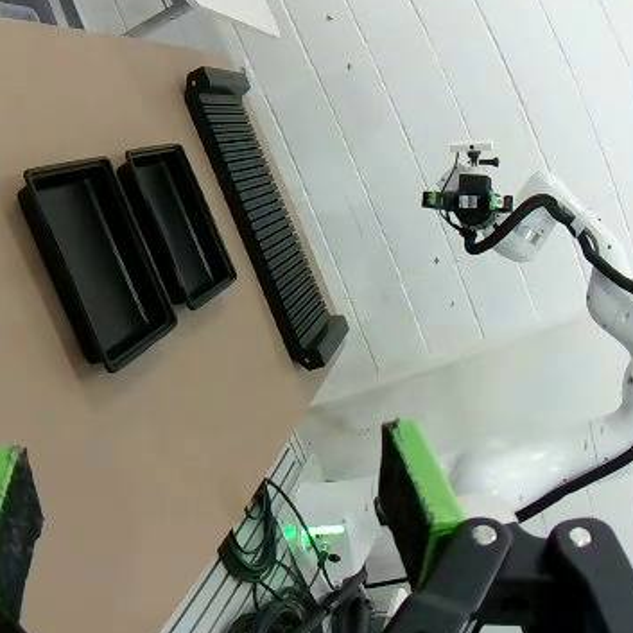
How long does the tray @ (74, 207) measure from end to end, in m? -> About 0.190 metres, I think.
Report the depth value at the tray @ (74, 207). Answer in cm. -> Around 62.1 centimetres.
